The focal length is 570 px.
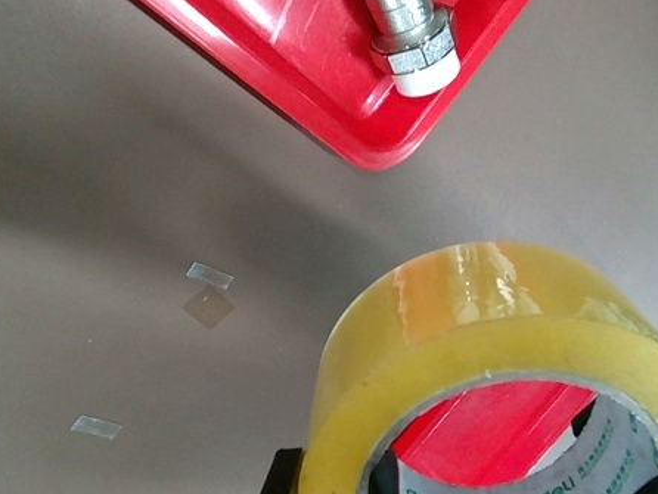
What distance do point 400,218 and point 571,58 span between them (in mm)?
186

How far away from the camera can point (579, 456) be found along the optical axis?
174 millimetres

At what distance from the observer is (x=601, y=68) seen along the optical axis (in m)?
0.461

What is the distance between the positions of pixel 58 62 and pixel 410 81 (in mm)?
186

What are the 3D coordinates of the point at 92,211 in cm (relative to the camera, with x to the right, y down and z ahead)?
(-13.0, -1.9, 32.6)

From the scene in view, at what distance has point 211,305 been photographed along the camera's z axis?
39.5cm

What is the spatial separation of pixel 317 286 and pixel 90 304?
0.156 m

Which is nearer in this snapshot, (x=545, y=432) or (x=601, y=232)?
(x=601, y=232)

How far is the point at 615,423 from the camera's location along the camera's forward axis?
163 millimetres

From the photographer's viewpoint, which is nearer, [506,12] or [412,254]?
[506,12]

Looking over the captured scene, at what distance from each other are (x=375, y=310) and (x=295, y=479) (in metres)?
0.048

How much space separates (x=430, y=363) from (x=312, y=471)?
4.1 centimetres

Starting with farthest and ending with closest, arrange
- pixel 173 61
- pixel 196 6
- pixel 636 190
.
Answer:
pixel 636 190 → pixel 173 61 → pixel 196 6

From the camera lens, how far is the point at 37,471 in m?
0.394

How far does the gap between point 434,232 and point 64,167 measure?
10.74 inches

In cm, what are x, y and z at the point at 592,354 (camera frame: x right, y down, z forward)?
(5.7, 2.3, 11.8)

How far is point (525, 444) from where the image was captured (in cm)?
65.1

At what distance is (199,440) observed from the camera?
45.3cm

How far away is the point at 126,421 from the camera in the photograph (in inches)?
16.07

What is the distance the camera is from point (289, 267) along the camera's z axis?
16.14 inches

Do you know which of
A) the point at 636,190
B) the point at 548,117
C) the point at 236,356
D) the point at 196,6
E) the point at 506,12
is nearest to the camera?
the point at 196,6

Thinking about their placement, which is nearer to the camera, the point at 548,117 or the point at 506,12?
the point at 506,12

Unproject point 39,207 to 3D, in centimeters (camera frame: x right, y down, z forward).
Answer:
(-15.2, -2.1, 31.2)
